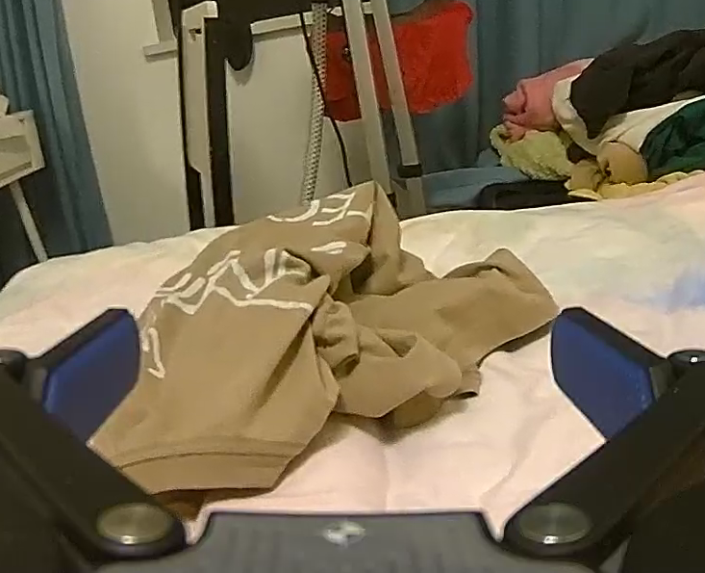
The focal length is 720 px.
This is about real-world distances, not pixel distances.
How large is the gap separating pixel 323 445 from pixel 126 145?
5.839 ft

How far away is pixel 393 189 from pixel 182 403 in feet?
3.268

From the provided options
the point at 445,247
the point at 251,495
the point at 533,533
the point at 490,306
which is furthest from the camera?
the point at 445,247

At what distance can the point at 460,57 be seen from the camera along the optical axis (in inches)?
50.83

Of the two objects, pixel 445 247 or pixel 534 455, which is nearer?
pixel 534 455

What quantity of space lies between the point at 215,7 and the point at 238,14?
57.9cm

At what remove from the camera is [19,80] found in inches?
73.09

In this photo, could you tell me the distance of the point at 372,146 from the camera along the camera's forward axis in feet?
4.134

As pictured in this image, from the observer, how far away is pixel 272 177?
6.275ft

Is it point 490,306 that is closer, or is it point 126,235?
point 490,306

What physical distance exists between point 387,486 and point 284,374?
84 mm

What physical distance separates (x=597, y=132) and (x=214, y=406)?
3.602ft

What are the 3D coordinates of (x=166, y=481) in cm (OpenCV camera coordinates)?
(-9.9, 10.9, 37.1)

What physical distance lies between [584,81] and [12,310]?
1062 millimetres

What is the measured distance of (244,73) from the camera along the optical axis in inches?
71.81

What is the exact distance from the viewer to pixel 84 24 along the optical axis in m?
1.869

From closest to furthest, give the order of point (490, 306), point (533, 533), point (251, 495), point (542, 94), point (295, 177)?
point (533, 533), point (251, 495), point (490, 306), point (542, 94), point (295, 177)

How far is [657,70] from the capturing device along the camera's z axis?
1.192m

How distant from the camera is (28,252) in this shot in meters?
1.976

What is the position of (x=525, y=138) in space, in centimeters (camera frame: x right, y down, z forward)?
(36.5, -30.4, 144.8)

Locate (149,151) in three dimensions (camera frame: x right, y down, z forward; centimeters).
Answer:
(-58.9, -37.8, 198.6)

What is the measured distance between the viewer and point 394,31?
132.1 centimetres

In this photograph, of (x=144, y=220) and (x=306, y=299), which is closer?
(x=306, y=299)
